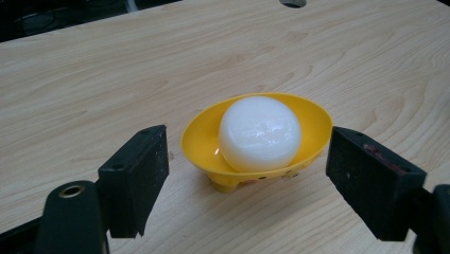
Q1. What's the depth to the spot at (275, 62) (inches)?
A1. Depth: 12.5 in.

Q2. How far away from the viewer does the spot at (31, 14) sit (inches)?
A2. 58.8 in.

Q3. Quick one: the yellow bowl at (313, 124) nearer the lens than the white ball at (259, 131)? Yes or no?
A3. no

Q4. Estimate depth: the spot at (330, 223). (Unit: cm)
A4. It's about 20.1 cm away.

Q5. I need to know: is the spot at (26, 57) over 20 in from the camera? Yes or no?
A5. no

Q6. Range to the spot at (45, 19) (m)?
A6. The spot at (45, 19) sits about 1.468 m away.

